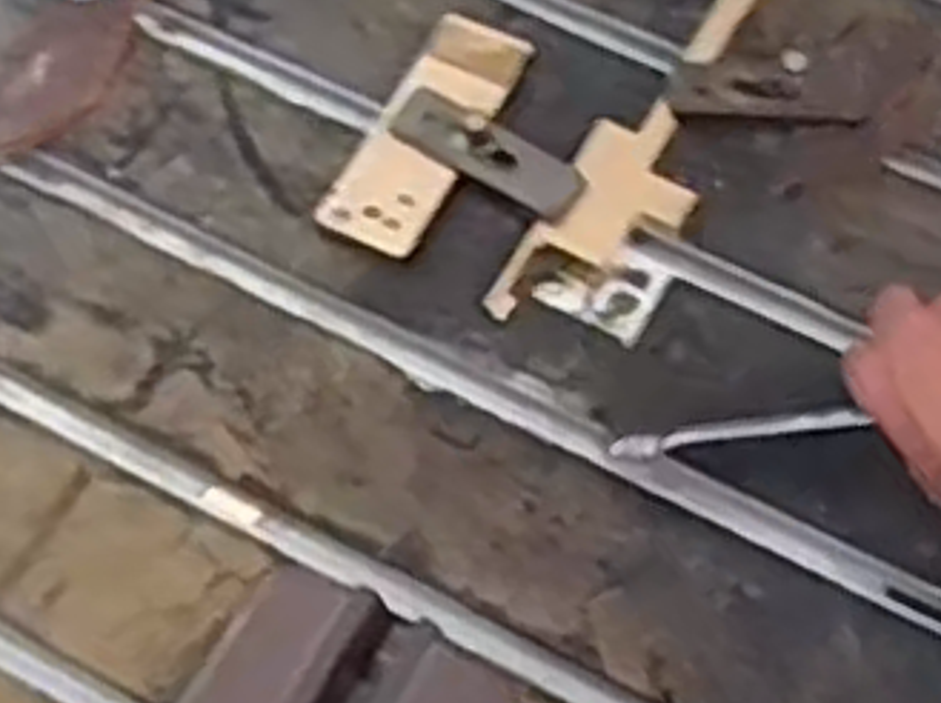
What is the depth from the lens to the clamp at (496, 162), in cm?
79.8
